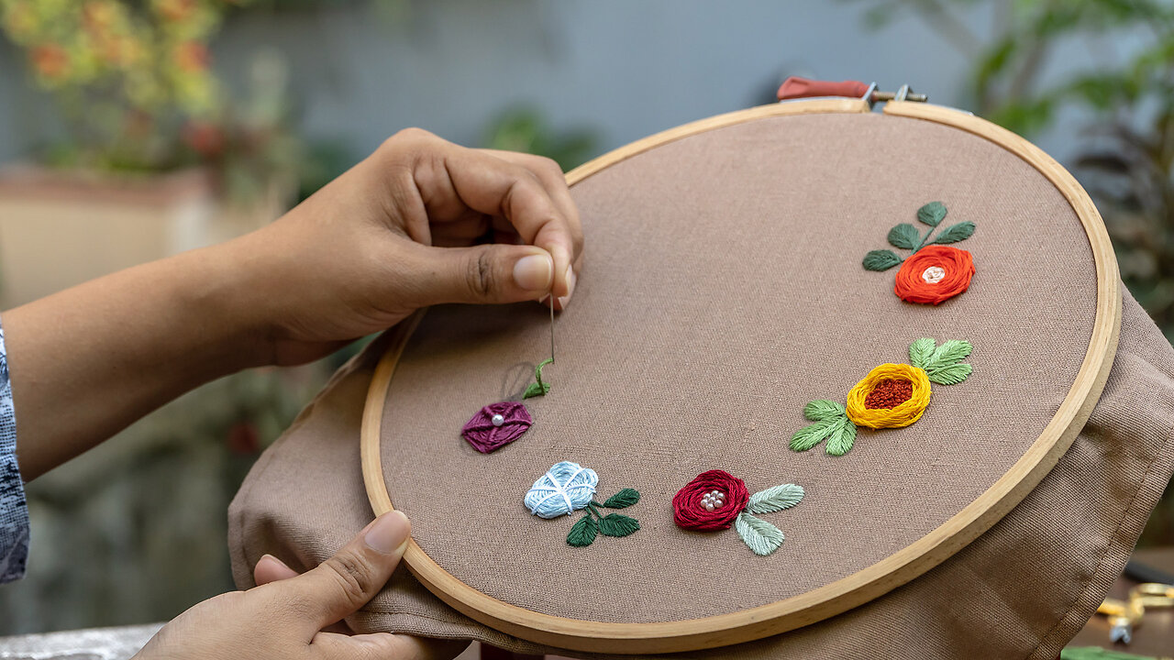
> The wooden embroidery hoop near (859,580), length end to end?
260 mm
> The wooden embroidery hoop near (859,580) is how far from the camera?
434 mm
